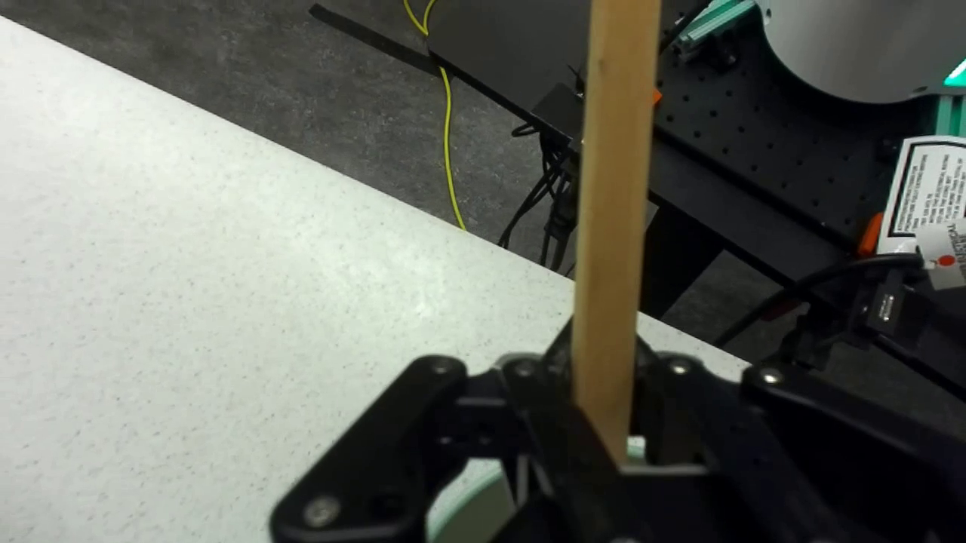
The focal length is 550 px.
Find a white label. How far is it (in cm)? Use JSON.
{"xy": [927, 198], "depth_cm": 37.1}
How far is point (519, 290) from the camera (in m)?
0.34
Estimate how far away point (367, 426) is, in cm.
10.5
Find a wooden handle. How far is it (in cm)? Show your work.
Pixel: (592, 353)
Edges: (578, 228), (644, 232)
Apparent size = √((644 − 578)² + (232 − 228)²) = 66 px
True size ≈ 1.6 cm
Distance = focal length × true size / apparent size = 550 × 1.6 / 66 = 13.3 cm
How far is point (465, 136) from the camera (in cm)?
139.0
